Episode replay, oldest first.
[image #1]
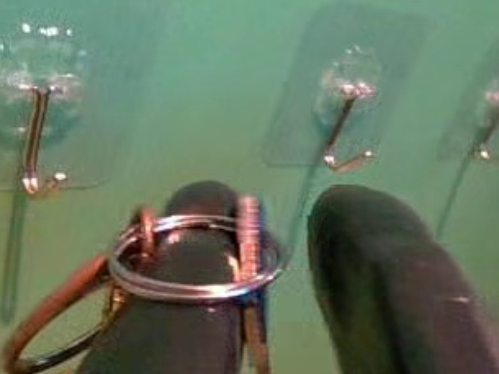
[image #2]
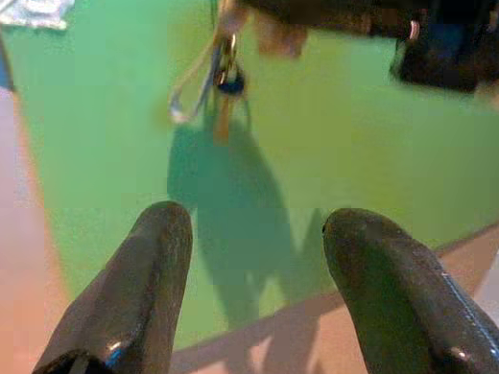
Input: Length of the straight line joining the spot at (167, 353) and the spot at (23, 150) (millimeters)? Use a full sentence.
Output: The distance of the spot at (167, 353) from the spot at (23, 150) is about 151 mm.
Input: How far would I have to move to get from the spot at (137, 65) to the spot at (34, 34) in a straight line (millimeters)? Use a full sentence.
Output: In the real scene, the spot at (137, 65) and the spot at (34, 34) are separated by 48 mm, point to point.
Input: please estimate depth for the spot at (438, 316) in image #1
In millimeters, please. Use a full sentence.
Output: The spot at (438, 316) in image #1 appears at a camera distance of 67 mm.
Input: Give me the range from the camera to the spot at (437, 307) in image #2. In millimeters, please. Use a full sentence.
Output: From the lens, the spot at (437, 307) in image #2 is about 64 mm away.
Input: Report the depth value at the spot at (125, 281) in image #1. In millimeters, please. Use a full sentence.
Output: Looking through the camera, the spot at (125, 281) in image #1 is about 75 mm away.
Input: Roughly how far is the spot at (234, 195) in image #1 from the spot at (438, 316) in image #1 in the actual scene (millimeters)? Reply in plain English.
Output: Straight-line distance, the spot at (234, 195) in image #1 to the spot at (438, 316) in image #1: 36 mm.
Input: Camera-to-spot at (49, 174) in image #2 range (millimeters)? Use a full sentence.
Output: The scene depth at the spot at (49, 174) in image #2 is 195 mm.
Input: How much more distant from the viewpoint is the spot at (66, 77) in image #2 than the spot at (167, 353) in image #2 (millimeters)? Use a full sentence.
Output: Taking the spot at (167, 353) in image #2 as the reference, the spot at (66, 77) in image #2 is farther away by 105 mm.
